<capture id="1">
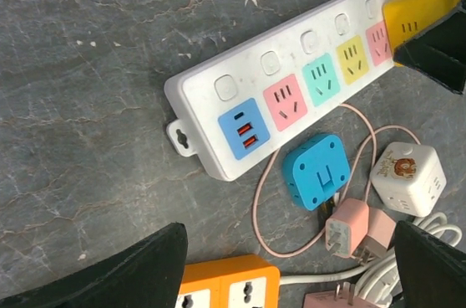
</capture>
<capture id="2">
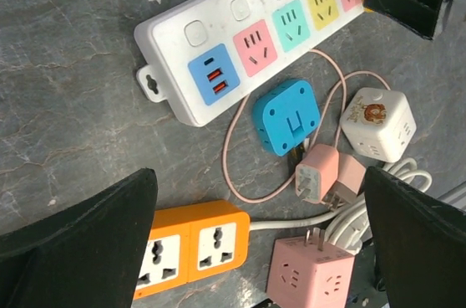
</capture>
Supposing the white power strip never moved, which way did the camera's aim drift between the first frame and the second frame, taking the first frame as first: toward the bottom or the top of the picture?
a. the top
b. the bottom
b
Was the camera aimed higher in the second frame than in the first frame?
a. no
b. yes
a
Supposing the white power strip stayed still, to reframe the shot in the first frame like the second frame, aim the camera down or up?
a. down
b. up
a
